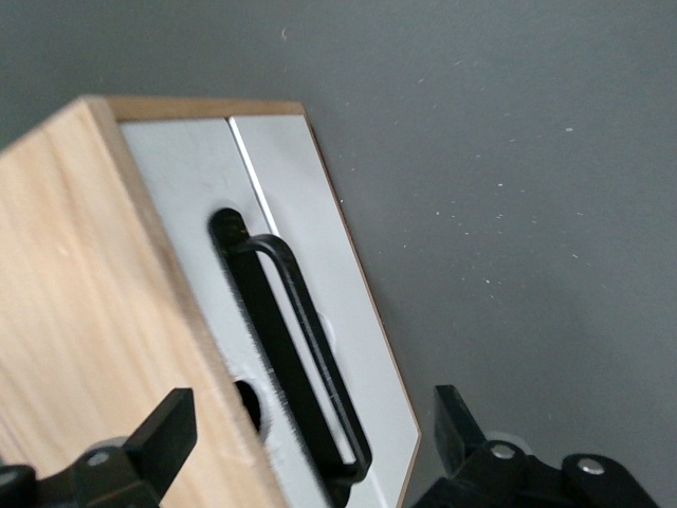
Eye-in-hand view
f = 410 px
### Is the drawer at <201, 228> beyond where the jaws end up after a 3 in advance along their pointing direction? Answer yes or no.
No.

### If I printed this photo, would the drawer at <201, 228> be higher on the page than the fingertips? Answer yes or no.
Yes.

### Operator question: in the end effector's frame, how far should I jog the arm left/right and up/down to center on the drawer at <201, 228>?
Left by 2.4 in and up by 2.9 in.

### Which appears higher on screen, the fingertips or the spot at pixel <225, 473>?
The fingertips.

